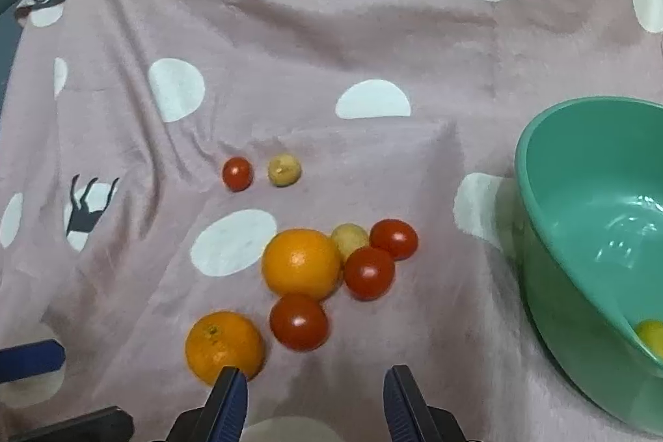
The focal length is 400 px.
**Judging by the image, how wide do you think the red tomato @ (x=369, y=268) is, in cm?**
2.8 cm

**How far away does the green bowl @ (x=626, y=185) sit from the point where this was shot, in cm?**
20.8 cm

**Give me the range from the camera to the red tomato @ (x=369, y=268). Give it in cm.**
21.9 cm

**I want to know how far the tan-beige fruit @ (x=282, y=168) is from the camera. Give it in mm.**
317 mm

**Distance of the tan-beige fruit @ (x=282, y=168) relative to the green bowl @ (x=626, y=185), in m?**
0.262 m

